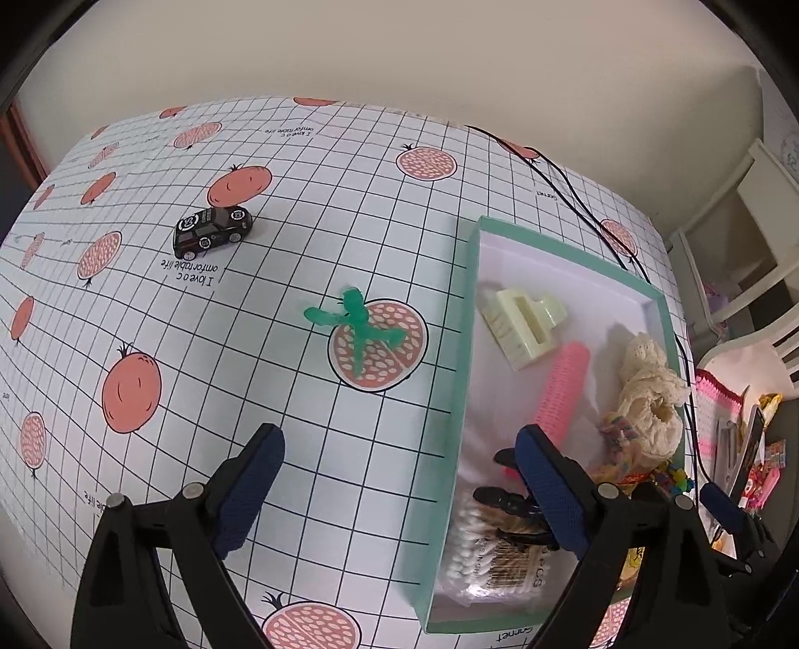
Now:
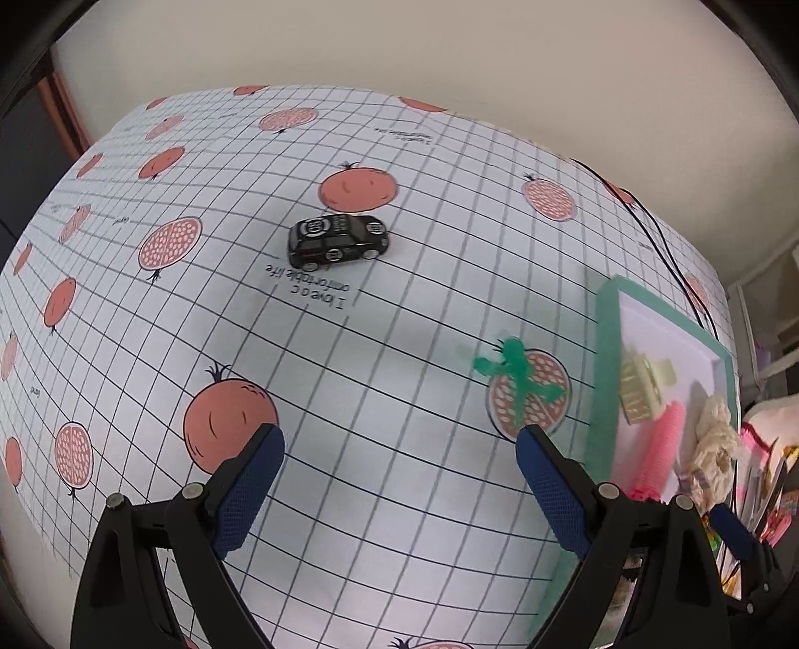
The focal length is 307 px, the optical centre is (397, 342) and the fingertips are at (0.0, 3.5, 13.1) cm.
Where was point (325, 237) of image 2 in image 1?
[195, 229]
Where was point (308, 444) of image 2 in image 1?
[180, 398]
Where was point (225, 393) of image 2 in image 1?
[128, 365]
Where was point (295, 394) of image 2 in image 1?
[173, 358]
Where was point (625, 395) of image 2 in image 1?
[502, 338]
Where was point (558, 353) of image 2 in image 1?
[413, 301]
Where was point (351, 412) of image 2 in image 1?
[211, 369]
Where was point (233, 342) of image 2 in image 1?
[135, 324]
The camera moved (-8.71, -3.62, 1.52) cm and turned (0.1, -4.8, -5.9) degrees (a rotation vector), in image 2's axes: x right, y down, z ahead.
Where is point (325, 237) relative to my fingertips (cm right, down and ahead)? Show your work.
Same point in image 1: (195, 229)
Lens distortion: too large to triangulate
Estimated depth ≈ 19.2 cm
Right of the camera ≈ -4.8 cm
Down from the camera ≈ -7.0 cm
Offset = (right, down, depth) − fingertips = (-4.8, -7.0, 19.2) − (0.0, 3.5, 13.1) = (-4.8, -10.5, 6.1) cm
Between the fingers? no
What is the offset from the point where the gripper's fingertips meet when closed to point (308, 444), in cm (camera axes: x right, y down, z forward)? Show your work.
Same point in image 1: (180, 398)
Lens distortion: too large to triangulate
Estimated depth ≈ 17.0 cm
Right of the camera ≈ -5.3 cm
Down from the camera ≈ 6.0 cm
Offset = (right, down, depth) − fingertips = (-5.3, 6.0, 17.0) − (0.0, 3.5, 13.1) = (-5.3, 2.5, 3.9) cm
Between the fingers? no
